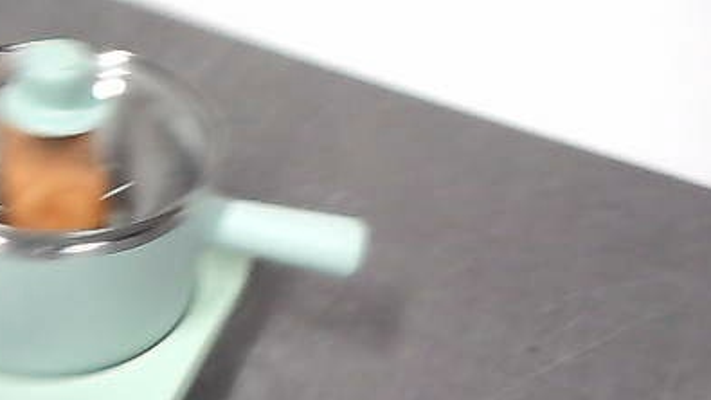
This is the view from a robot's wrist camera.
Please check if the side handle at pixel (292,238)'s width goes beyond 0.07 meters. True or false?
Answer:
False
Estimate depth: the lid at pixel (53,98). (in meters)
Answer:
Approx. 0.365 meters
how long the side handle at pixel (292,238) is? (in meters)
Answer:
Approx. 0.084 meters
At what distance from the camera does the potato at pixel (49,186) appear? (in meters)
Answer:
Approx. 0.386 meters
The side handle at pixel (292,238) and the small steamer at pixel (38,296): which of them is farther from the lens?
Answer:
The side handle
